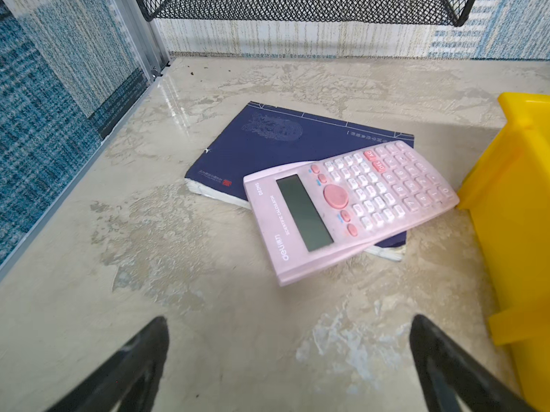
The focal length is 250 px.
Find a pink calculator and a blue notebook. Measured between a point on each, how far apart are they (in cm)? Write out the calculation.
Pink calculator: pixel (346, 205), depth ≈ 17.9 cm
Blue notebook: pixel (277, 141), depth ≈ 25.0 cm
Difference in the image plane ≈ 7.7 cm
Depth difference = 25.0 − 17.9 = 7.1 cm
Distance = √(difference in the image plane² + depth difference²) = √(7.7² + 7.1²) = 10.5 cm
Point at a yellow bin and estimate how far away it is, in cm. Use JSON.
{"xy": [543, 220], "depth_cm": 12.5}
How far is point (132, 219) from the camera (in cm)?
21.1
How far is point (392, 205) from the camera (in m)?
0.18
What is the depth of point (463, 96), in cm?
30.3
